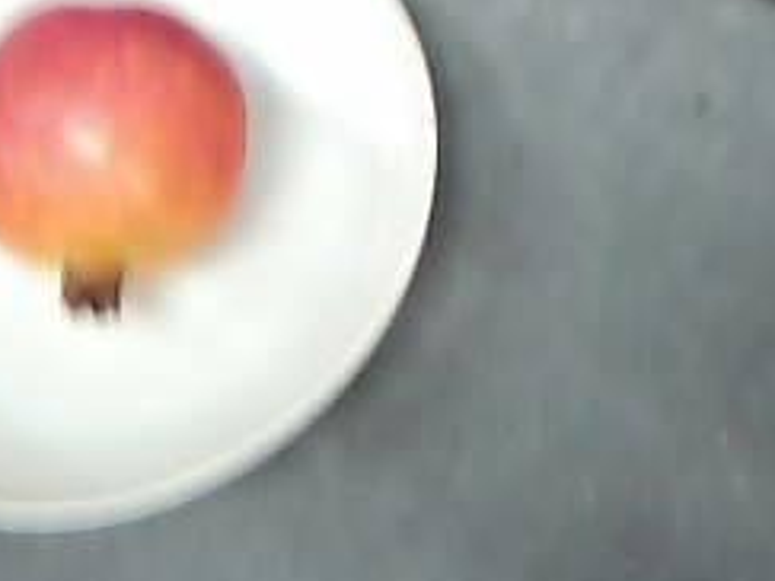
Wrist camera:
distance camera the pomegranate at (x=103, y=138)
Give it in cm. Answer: Approx. 36.1 cm
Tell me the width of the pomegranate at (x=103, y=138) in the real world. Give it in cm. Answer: Approx. 7.4 cm
